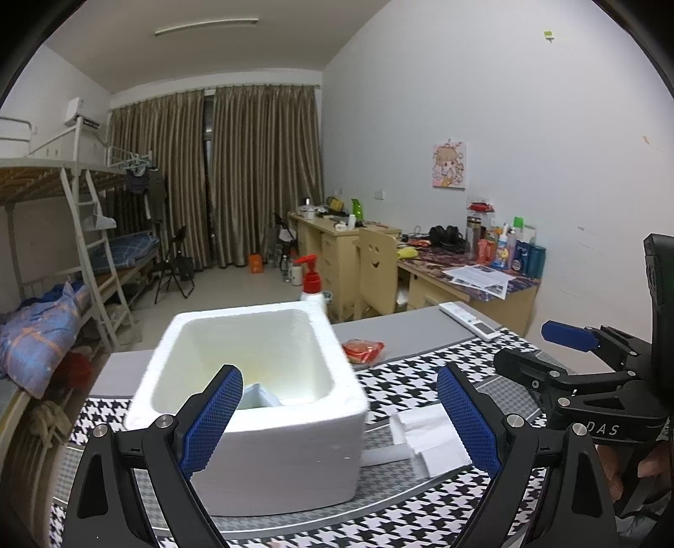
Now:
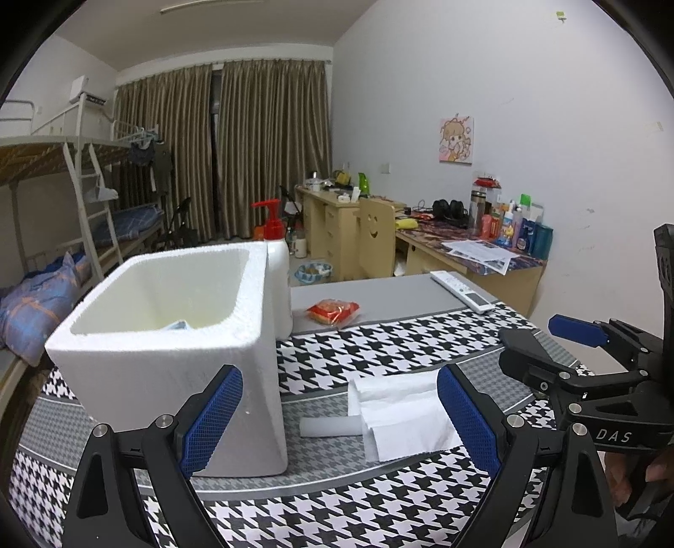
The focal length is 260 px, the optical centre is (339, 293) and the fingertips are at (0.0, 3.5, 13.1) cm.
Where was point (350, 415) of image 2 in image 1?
[395, 444]
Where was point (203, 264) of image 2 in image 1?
[260, 322]
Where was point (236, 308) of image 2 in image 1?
[335, 379]
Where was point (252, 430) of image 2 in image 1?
[345, 469]
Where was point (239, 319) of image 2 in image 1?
[344, 389]
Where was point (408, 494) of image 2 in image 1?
[453, 500]
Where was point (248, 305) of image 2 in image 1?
[343, 375]
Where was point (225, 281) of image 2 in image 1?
[283, 337]
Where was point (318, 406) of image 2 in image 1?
[367, 439]
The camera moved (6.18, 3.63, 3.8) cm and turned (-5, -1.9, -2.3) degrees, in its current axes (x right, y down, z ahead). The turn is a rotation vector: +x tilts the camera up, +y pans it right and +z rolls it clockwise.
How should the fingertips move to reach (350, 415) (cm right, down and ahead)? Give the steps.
Same point in image 1: (395, 444)
Lens distortion: too large to triangulate
Depth: about 25.8 cm
Right of the camera: about 1.2 cm
Down from the camera: about 13.1 cm
From the fingertips = (right, down, depth) - fingertips = (1.2, 13.1, 25.8) - (0.0, 3.5, 13.1) = (1.2, 9.6, 12.7) cm
Would the fingertips close on that exact spot? no
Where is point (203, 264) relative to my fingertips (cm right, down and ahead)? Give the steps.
Same point in image 1: (260, 322)
Lens distortion: too large to triangulate
Depth: about 24.5 cm
Right of the camera: about -14.3 cm
Down from the camera: about -3.1 cm
From the fingertips = (right, down, depth) - fingertips = (-14.3, -3.1, 24.5) - (0.0, 3.5, 13.1) = (-14.3, -6.6, 11.4) cm
Would the fingertips close on that exact spot? no
